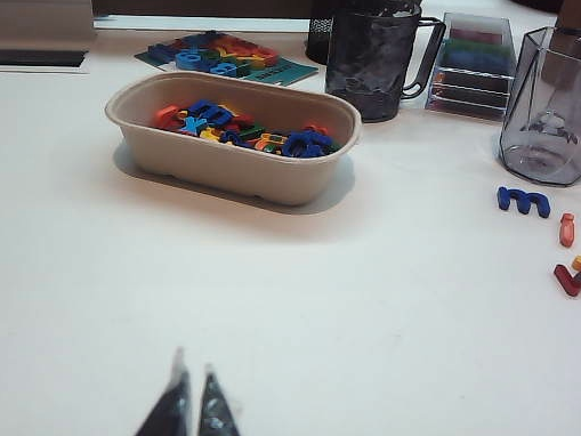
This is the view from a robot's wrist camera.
Which one's closer to the fingers, the cup at pixel (374, 26) or the beige tray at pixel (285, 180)?

The beige tray.

